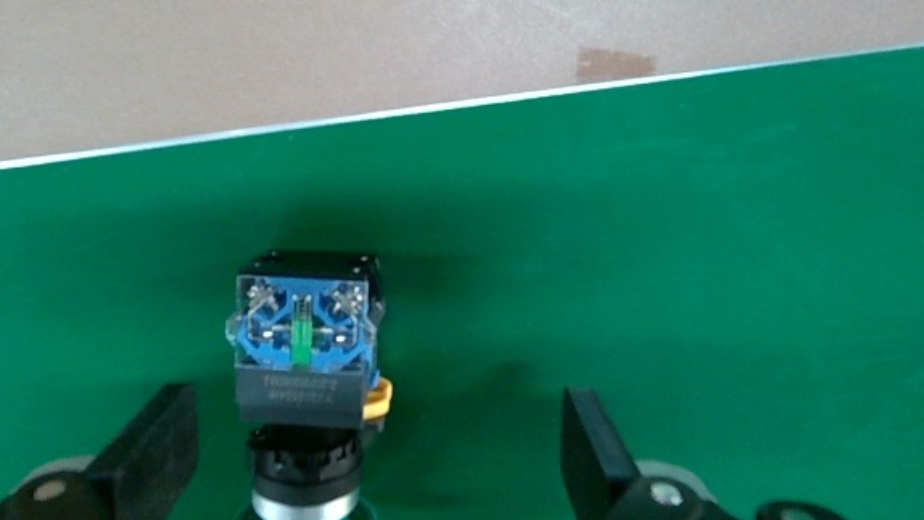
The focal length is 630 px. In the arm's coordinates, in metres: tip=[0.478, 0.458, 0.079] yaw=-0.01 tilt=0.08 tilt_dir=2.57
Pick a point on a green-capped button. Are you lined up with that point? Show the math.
Green-capped button: pixel (301, 351)
Spot straight below the gripper: (387, 393)
Error right in the picture: about -0.019 m
Error up in the picture: about 0.018 m
Picture right, in the arm's axes = (cos(yaw), sin(yaw)) = (cos(-0.01), sin(-0.01)) = (1.000, -0.010)
Picture up, in the arm's axes = (-sin(yaw), cos(yaw)) = (0.010, 1.000)
Move = error right * picture right + error up * picture up = -0.019 * (1.000, -0.010) + 0.018 * (0.010, 1.000) = (-0.019, 0.018) m
Target = tip + move = (0.478, 0.458) + (-0.019, 0.018) = (0.459, 0.476) m
Distance to move = sqrt((-0.019)^2 + 0.018^2) = 0.026 m
Lined up (within 0.02 m)? 0.026 >= 0.02, so no
